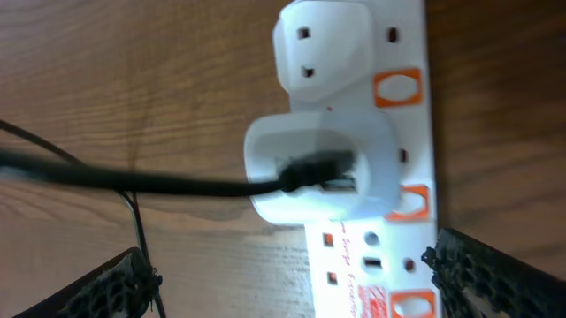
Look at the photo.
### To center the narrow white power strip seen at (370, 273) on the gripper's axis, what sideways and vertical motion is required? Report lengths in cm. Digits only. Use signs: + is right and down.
[4.7, 4.6]

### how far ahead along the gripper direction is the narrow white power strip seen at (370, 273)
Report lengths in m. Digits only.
0.039

